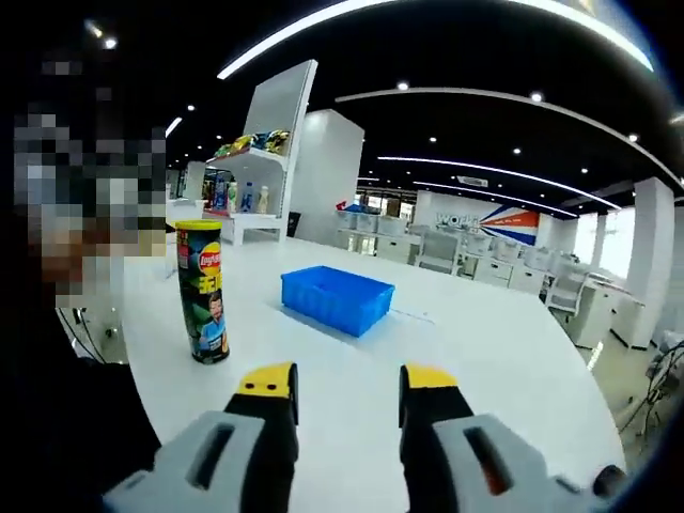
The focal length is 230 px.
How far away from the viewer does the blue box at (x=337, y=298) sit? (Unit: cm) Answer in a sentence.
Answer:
The depth of the blue box at (x=337, y=298) is 43.5 cm.
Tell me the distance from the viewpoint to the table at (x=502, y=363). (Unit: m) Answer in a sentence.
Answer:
In this image, the depth of the table at (x=502, y=363) is roughly 0.346 m.
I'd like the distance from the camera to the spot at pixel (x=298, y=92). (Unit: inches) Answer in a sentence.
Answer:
The distance between the lens and the spot at pixel (x=298, y=92) is 47.1 in.
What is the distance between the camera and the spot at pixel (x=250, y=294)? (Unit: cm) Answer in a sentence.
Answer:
In camera coordinates, the spot at pixel (x=250, y=294) has a depth of 54.6 cm.
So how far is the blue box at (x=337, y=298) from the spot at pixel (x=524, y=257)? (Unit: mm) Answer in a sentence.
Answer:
A straight line from the blue box at (x=337, y=298) to the spot at pixel (x=524, y=257) would be 2347 mm long.
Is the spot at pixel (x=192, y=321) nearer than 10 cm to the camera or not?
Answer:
No.
